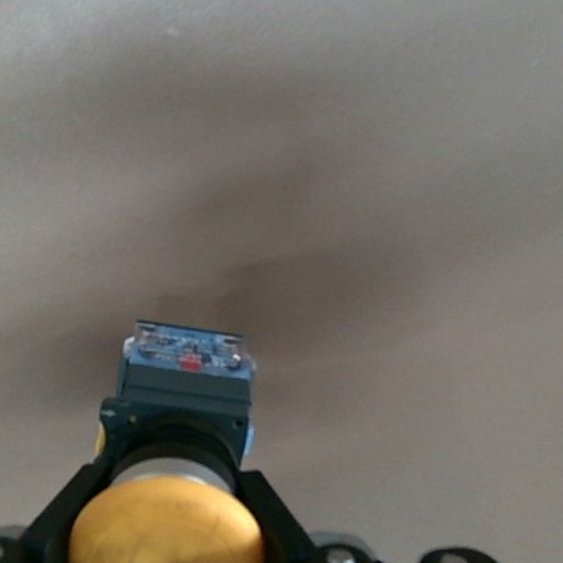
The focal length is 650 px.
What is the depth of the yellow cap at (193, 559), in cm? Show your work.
Actual span ≈ 3.5 cm
Edge pixels: (69, 559), (263, 559)
Apparent span = 263 - 69 = 194 px
Depth = focal length · actual span / apparent span = 650 · 3.5 / 194 = 11.7 cm
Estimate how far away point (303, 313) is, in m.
0.218
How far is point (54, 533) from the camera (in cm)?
11.7
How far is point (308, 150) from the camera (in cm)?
20.1
